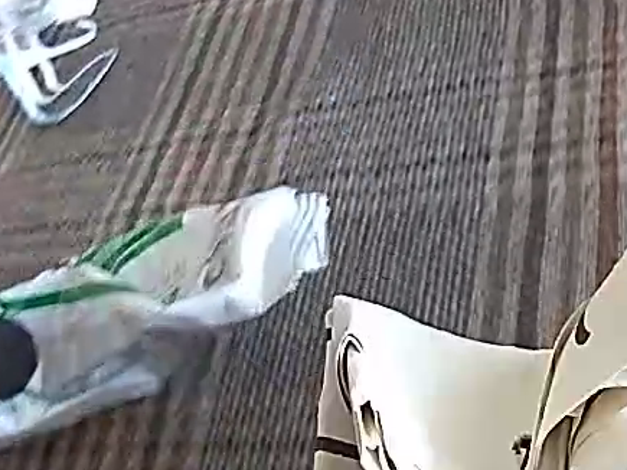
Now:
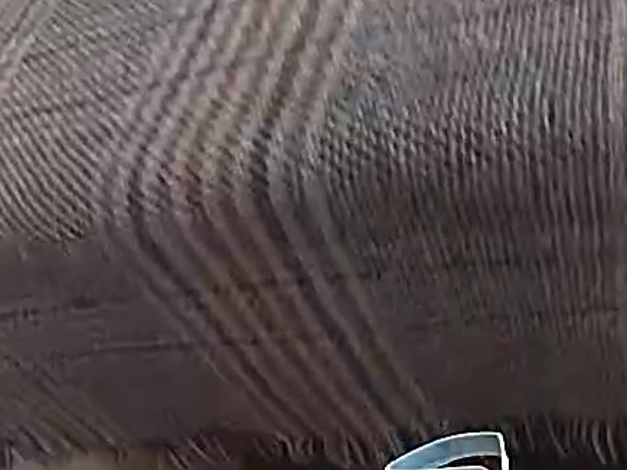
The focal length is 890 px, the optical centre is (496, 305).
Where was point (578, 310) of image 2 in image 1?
out of view
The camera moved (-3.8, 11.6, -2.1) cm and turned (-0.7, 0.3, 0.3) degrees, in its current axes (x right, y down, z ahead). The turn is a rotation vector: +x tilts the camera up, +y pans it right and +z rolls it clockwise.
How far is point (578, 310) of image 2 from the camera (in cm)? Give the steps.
Same point in image 1: out of view, so can't triangulate
Depth by eye ≈ 21.2 cm
